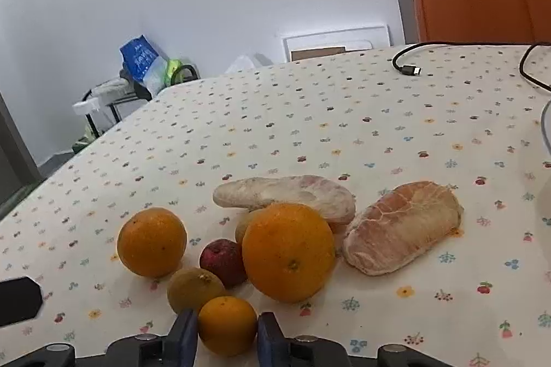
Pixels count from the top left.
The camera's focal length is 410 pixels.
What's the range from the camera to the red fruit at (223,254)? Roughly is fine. 199 mm
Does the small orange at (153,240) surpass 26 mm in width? yes
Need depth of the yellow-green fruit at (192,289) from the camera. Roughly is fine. 179 mm
